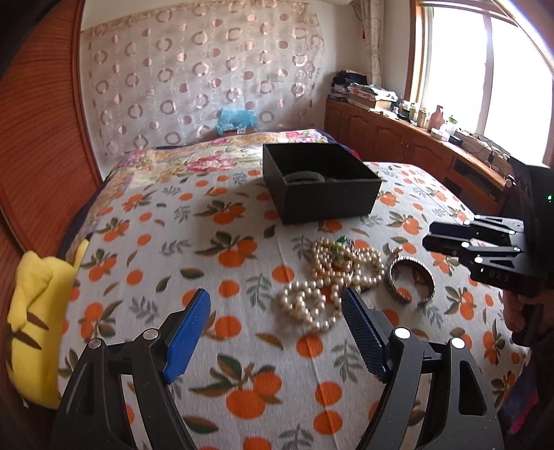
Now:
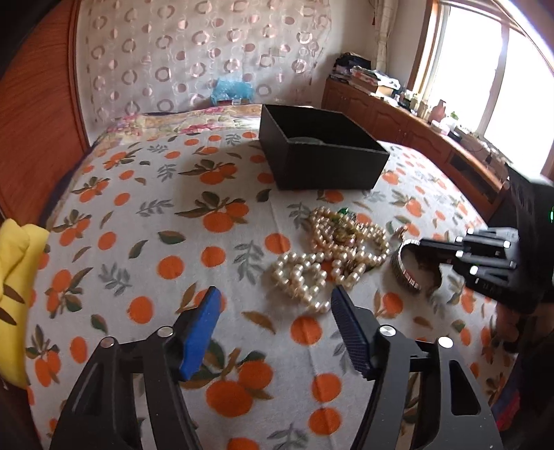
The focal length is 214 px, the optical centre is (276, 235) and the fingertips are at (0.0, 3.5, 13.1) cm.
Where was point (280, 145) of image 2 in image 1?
[281, 186]
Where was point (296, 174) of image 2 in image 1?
[297, 210]
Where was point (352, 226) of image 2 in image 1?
[348, 253]
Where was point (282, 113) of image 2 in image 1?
[281, 152]
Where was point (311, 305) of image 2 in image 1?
[313, 325]
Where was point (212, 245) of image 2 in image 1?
[227, 279]
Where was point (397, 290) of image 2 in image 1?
[392, 307]
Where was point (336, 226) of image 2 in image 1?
[334, 255]
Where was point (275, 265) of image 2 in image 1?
[281, 293]
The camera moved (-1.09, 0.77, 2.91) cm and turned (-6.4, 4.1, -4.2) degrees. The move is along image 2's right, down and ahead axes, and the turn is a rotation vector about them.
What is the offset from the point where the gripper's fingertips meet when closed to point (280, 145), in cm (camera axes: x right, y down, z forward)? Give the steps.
Same point in image 1: (281, 186)
Lens distortion: too large to triangulate
Depth ~ 19.8 cm
Right of the camera ~ 0.4 cm
Down from the camera ~ -8.9 cm
Offset = (right, down, depth) - fingertips = (0.4, -8.9, 19.8) - (0.0, 3.5, 13.1) = (0.4, -12.4, 6.7) cm
Would the fingertips close on that exact spot? no
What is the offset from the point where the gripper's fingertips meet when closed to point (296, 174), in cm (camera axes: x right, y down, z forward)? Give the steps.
Same point in image 1: (297, 210)
Lens distortion: too large to triangulate
Depth ~ 20.7 cm
Right of the camera ~ 2.0 cm
Down from the camera ~ -6.1 cm
Offset = (right, down, depth) - fingertips = (2.0, -6.1, 20.7) - (0.0, 3.5, 13.1) = (2.0, -9.6, 7.6) cm
Would the fingertips close on that exact spot? no
